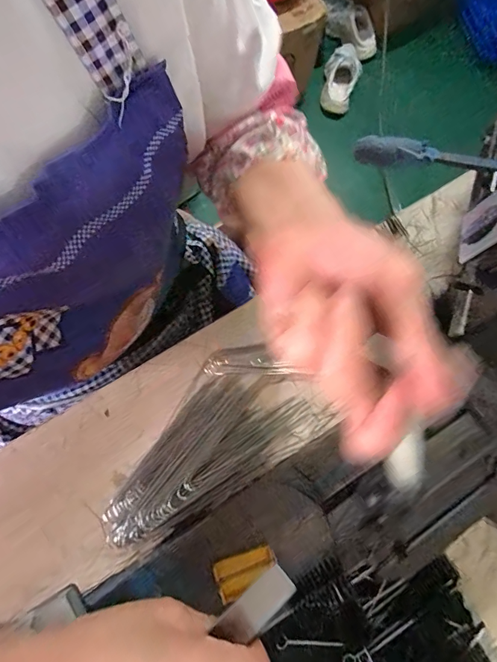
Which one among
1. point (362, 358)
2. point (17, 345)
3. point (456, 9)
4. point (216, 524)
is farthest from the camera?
point (456, 9)

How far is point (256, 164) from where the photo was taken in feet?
0.89

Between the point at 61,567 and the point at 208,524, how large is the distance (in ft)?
0.48

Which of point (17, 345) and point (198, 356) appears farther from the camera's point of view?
point (198, 356)

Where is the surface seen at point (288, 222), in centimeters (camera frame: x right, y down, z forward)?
(2.3, -6.1, 21.6)

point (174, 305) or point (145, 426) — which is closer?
point (145, 426)

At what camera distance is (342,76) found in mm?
1198

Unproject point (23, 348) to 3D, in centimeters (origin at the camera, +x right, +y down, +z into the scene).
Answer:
(-14.4, 1.1, 25.7)

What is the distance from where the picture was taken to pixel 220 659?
0.19m

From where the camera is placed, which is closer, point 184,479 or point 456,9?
point 184,479

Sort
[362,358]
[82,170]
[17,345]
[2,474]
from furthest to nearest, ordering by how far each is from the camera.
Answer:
[2,474], [17,345], [82,170], [362,358]

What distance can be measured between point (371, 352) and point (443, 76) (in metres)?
1.34

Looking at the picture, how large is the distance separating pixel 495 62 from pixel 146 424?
4.209ft

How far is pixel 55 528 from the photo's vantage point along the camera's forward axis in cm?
39.0

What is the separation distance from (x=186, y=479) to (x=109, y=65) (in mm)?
333

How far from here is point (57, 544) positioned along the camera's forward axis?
38.6 cm

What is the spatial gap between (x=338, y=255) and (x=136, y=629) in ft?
0.69

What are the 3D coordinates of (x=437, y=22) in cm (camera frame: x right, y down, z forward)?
(57.7, -94.0, 112.0)

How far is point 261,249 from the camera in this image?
0.22 m

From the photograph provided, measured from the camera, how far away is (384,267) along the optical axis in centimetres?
17.8

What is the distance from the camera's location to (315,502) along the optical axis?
36.3 centimetres

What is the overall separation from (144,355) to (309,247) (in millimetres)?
276

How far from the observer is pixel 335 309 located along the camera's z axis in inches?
6.92
